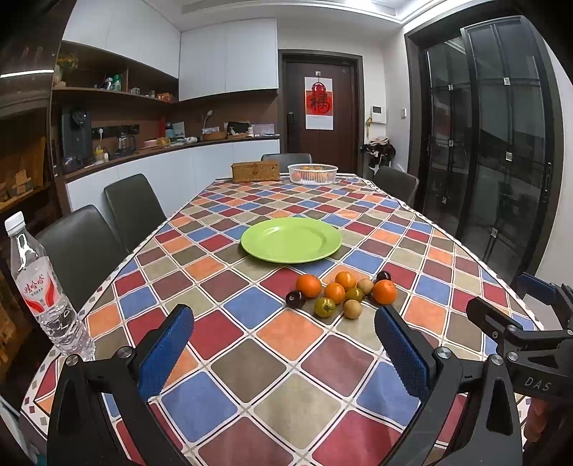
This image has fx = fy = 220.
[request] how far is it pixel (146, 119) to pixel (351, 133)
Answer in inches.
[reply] Best guess: 91.6 inches.
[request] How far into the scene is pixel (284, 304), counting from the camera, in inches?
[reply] About 12.8 inches from the camera.
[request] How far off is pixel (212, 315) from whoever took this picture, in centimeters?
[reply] It's roughly 30.4 centimeters from the lens.
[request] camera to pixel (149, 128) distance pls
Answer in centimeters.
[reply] Depth: 171.5 centimeters.
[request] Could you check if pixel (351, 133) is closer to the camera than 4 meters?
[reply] Yes.
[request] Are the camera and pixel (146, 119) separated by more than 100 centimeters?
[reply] Yes.
